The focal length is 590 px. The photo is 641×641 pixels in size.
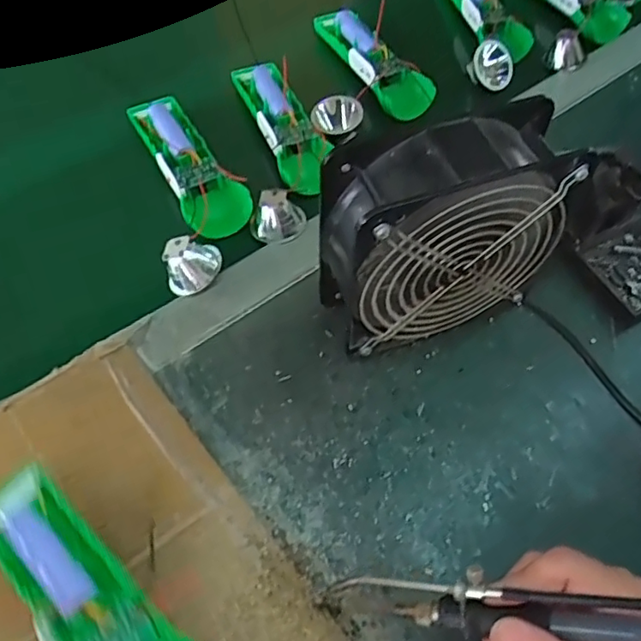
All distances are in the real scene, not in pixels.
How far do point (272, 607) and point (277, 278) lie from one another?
219 mm

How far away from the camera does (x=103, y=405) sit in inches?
14.85

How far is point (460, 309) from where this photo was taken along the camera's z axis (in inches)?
15.38

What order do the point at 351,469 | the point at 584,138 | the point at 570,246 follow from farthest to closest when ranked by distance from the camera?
1. the point at 584,138
2. the point at 570,246
3. the point at 351,469

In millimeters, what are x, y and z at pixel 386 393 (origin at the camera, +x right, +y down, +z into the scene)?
(45, 49, 395)

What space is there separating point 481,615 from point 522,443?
5.23 inches

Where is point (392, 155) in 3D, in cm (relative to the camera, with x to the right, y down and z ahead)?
(3.8, -8.5, 31.0)

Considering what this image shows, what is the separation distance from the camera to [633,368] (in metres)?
0.395

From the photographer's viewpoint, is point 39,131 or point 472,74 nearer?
point 472,74

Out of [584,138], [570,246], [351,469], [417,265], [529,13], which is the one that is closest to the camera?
[417,265]

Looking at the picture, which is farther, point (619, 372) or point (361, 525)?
point (619, 372)

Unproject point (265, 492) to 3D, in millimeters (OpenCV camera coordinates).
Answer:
(-33, 104, 360)

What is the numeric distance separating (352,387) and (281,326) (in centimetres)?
6.7

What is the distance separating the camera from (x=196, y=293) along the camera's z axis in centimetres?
42.7

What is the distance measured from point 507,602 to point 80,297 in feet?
1.618

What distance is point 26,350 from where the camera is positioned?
59.6cm

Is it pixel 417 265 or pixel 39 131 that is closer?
pixel 417 265

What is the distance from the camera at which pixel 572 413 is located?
15.09 inches

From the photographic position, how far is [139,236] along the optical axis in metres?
0.603

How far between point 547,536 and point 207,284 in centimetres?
27.9

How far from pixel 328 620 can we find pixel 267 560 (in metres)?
0.046

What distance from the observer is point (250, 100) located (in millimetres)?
503

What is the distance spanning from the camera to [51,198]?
598 mm
